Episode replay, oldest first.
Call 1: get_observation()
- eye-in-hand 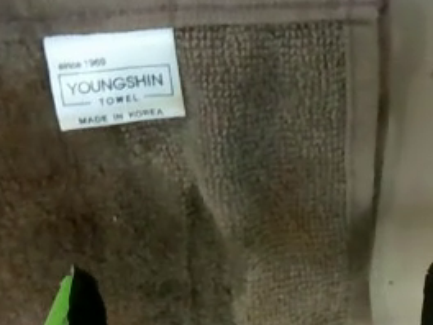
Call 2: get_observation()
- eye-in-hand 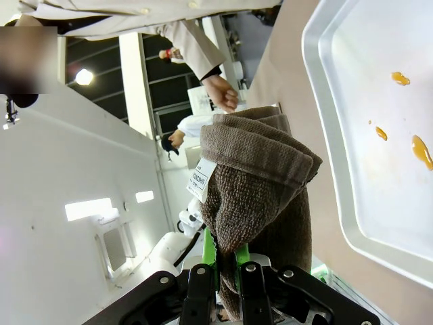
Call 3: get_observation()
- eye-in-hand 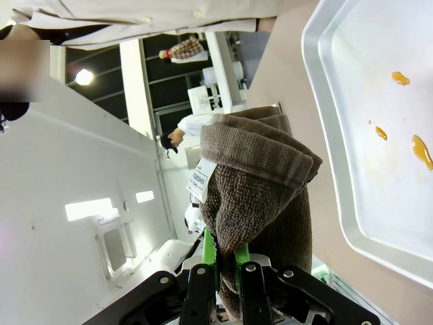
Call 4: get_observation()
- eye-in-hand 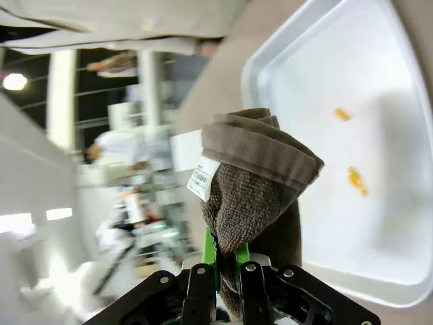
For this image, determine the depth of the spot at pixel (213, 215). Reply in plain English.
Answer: Measured from the camera, the spot at pixel (213, 215) is 11.9 cm away.
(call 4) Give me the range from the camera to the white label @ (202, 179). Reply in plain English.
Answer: The distance from the camera to the white label @ (202, 179) is 12.3 cm.
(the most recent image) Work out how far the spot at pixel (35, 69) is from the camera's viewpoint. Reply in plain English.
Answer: The spot at pixel (35, 69) has a depth from the camera of 392.3 cm.
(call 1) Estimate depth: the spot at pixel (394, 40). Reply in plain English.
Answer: Along the camera's viewing axis, the spot at pixel (394, 40) is 14.0 cm out.
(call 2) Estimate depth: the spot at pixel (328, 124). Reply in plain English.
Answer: Along the camera's viewing axis, the spot at pixel (328, 124) is 36.4 cm out.
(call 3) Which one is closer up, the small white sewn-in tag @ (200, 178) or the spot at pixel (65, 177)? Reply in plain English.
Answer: For the small white sewn-in tag @ (200, 178) versus the spot at pixel (65, 177), closer to the camera is the small white sewn-in tag @ (200, 178).
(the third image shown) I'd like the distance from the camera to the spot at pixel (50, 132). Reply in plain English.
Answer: Judging by eye, the spot at pixel (50, 132) is 207.5 cm from the camera.
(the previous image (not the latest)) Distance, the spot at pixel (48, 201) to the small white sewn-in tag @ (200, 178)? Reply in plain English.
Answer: The 3D distance between the spot at pixel (48, 201) and the small white sewn-in tag @ (200, 178) comes to 233.1 cm.
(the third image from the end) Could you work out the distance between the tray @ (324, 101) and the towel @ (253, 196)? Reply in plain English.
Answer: The distance from the tray @ (324, 101) to the towel @ (253, 196) is 32.1 cm.
